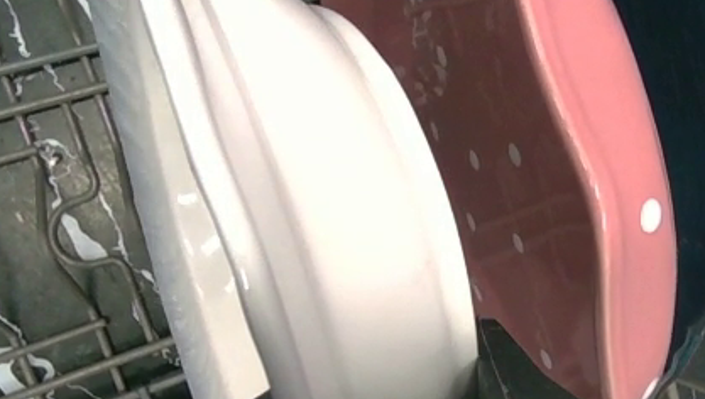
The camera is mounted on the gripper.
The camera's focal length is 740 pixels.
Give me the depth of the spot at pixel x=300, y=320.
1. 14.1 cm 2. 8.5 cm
2
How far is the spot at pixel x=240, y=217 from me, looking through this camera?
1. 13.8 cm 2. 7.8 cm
2
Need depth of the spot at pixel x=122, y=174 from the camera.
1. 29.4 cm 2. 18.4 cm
1
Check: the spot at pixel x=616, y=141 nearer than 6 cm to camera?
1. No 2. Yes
1
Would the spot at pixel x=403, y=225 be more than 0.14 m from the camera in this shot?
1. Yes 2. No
2
